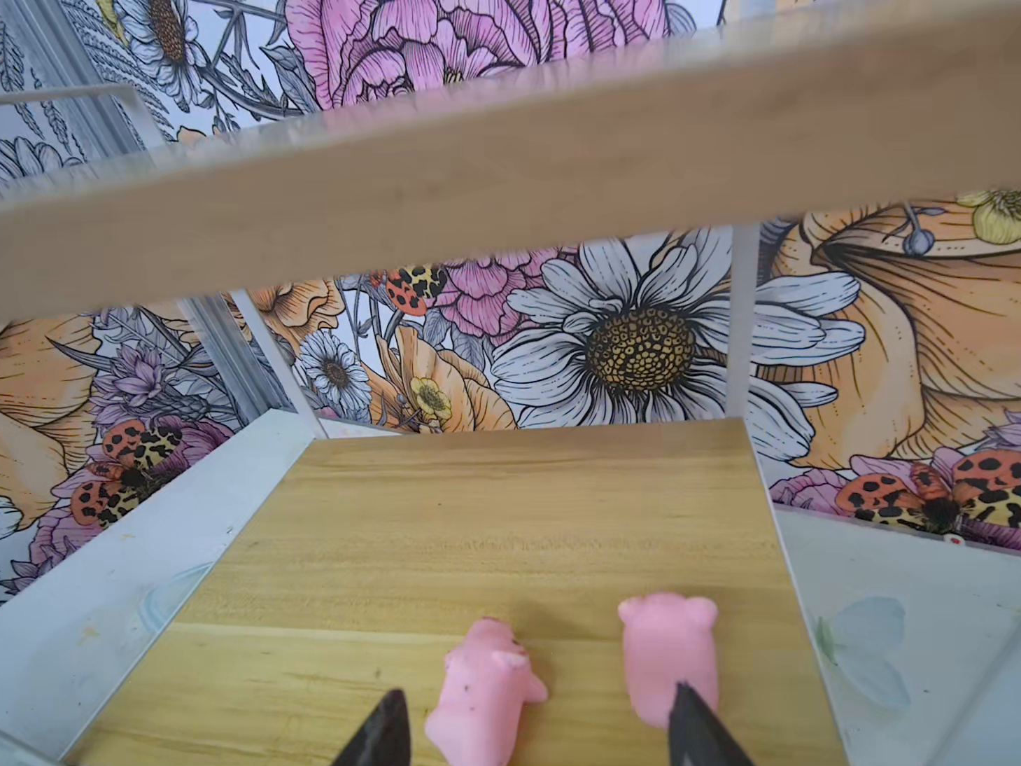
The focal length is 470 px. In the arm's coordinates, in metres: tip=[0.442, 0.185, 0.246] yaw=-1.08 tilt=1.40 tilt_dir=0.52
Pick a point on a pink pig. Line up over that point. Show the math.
Pink pig: at (493, 680)
Spot straight below the gripper: below the image
Error right in the image ~ -0.022 m
Error up in the image ~ 0.035 m
Image right, in the arm's axes = (cos(yaw), sin(yaw)) = (cos(-1.08), sin(-1.08)) = (0.471, -0.882)
Image up, in the arm's axes = (-sin(yaw), cos(yaw)) = (0.882, 0.471)
Move = error right * image right + error up * image up = -0.022 * (0.471, -0.882) + 0.035 * (0.882, 0.471) = (0.021, 0.036) m
Goal = tip + move = (0.442, 0.185) + (0.021, 0.036) = (0.463, 0.221) m
Distance to move = sqrt(0.021**2 + 0.036**2) = 0.042 m
Already lined up (within 0.02 m)? 0.042 >= 0.02, so no
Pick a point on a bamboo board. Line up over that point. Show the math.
Bamboo board: at (404, 538)
Spot straight below the gripper: below the image
Error right in the image ~ -0.082 m
Error up in the image ~ 0.127 m
Image right, in the arm's axes = (cos(yaw), sin(yaw)) = (cos(-1.08), sin(-1.08)) = (0.471, -0.882)
Image up, in the arm's axes = (-sin(yaw), cos(yaw)) = (0.882, 0.471)
Move = error right * image right + error up * image up = -0.082 * (0.471, -0.882) + 0.127 * (0.882, 0.471) = (0.073, 0.132) m
Goal = tip + move = (0.442, 0.185) + (0.073, 0.132) = (0.515, 0.317) m
Distance to move = sqrt(0.073**2 + 0.132**2) = 0.151 m
Already lined up (within 0.02 m)? 0.151 >= 0.02, so no
